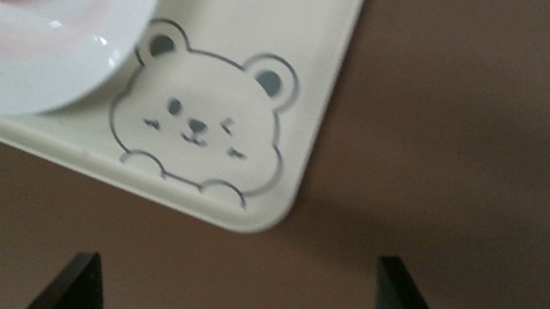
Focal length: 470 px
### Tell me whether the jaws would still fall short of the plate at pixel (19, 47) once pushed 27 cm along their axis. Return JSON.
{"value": false}

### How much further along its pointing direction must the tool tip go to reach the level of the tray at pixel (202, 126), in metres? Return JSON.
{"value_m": 0.130}

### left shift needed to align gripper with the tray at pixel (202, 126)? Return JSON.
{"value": true}

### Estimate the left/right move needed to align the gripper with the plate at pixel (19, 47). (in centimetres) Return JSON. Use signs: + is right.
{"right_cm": -15.1}

